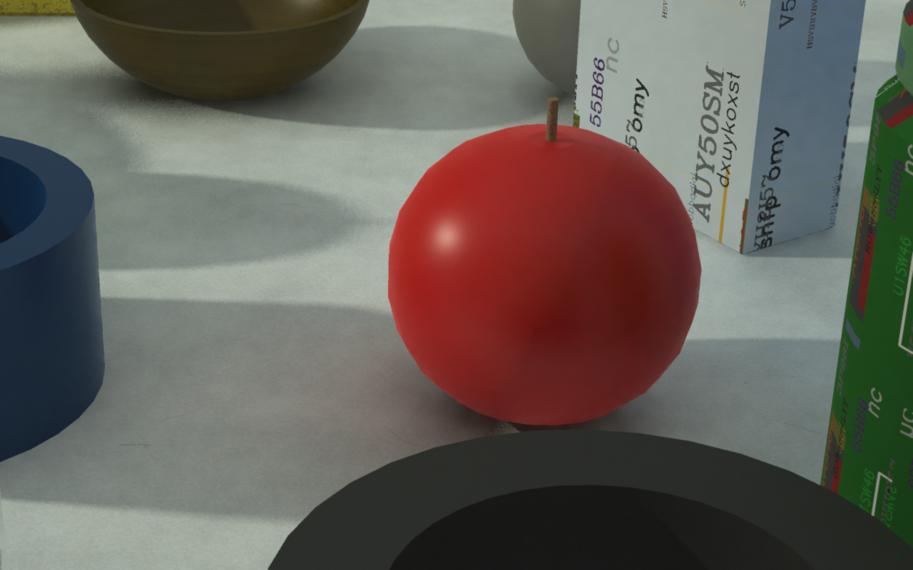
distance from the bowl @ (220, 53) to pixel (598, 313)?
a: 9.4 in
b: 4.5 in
a: 9.4 in
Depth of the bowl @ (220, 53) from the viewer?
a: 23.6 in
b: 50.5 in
a: 23.6 in
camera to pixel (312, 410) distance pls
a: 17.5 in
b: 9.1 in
a: 17.5 in
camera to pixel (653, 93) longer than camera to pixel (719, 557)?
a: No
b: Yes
b: Yes
